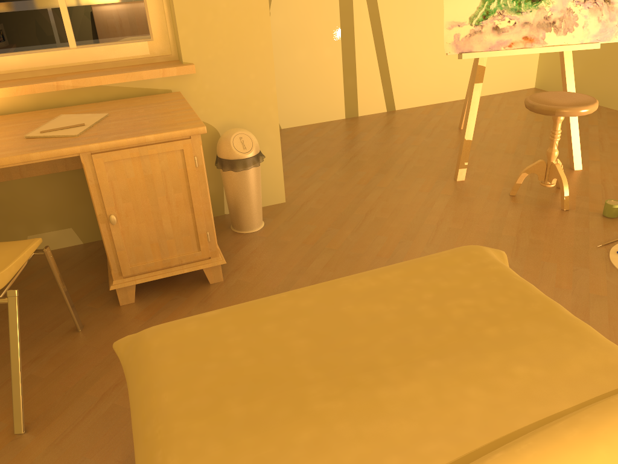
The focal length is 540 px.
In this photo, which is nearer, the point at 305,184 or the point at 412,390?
the point at 412,390

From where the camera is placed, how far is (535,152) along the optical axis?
362cm

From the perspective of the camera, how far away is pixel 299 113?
4.43 m

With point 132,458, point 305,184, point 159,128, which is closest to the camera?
point 132,458

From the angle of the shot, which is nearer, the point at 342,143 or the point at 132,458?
the point at 132,458

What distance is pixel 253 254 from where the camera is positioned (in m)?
2.62

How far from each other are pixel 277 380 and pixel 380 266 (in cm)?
130

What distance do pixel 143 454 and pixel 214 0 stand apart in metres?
2.12

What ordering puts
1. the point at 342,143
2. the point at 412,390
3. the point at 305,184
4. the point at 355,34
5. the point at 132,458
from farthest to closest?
the point at 355,34
the point at 342,143
the point at 305,184
the point at 132,458
the point at 412,390

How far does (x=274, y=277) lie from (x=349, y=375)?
48.0 inches

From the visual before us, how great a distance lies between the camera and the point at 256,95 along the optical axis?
9.21 feet

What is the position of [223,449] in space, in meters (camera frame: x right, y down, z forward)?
(-0.17, 0.44, 1.07)

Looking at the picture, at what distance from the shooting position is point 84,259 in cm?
267

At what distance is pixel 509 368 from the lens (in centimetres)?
123

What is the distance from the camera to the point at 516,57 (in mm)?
4945

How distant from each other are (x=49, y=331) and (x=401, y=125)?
309 cm

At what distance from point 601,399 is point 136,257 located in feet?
5.71

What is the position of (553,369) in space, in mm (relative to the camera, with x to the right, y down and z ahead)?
(556, 312, 1217)

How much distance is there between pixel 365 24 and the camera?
431 cm

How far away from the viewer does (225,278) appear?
8.00 feet

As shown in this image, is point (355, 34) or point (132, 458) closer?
point (132, 458)

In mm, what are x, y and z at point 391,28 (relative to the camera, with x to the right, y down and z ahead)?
(682, -1675, 4401)

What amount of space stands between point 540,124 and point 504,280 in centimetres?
306
